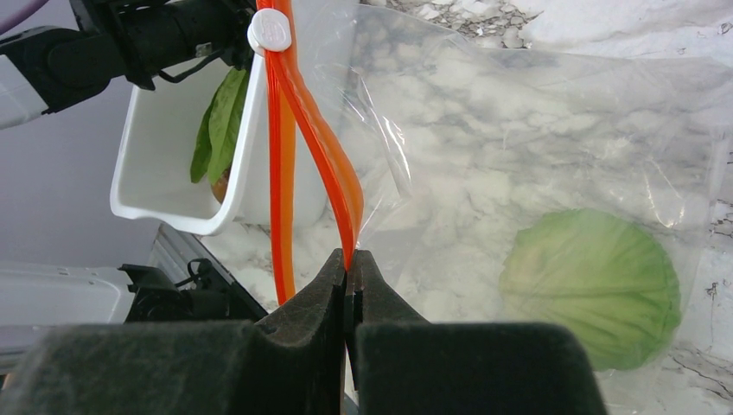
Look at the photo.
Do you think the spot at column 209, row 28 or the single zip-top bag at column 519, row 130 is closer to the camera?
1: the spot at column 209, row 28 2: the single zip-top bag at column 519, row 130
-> 2
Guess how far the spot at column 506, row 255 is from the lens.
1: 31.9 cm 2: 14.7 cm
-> 1
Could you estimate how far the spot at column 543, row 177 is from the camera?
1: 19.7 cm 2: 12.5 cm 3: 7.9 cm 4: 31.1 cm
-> 4
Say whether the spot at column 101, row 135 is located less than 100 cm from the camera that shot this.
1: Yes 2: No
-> 1
